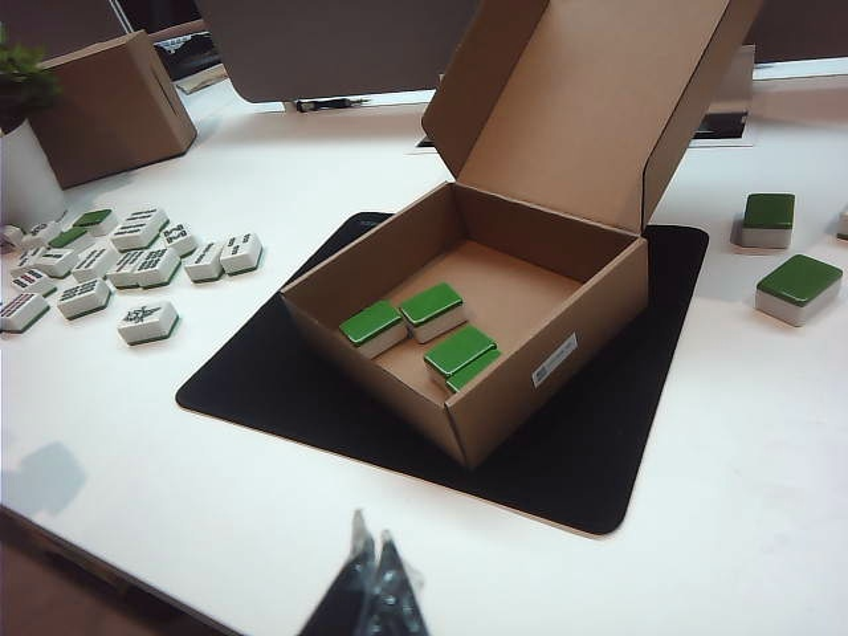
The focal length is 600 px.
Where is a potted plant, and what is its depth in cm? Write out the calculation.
Location: (33, 199)
Opposite edges: (25, 47), (33, 224)
Apparent span = sqrt((33 - 25)^2 + (224 - 47)^2) = 177 px
True span ≈ 24.6 cm
Distance = focal length * true span / apparent span = 600 * 24.6 / 177 = 83.4 cm
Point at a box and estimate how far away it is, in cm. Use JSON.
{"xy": [563, 115], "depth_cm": 48.8}
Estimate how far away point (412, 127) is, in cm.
82.1
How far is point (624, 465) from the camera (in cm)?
34.6
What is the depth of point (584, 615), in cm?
29.2
